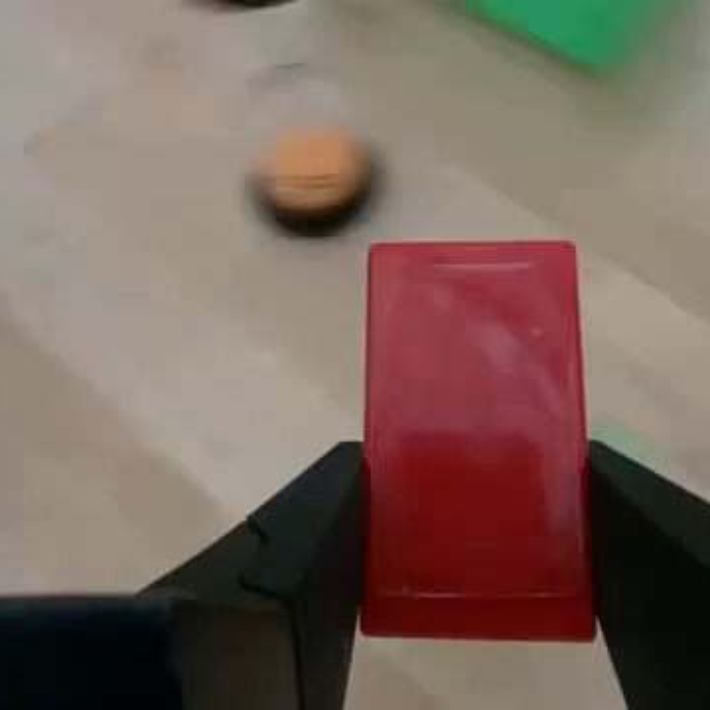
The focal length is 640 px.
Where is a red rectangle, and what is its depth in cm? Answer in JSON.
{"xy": [474, 436], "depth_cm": 9.5}
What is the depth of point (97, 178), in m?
0.23
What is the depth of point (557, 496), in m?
0.09
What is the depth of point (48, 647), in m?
0.04
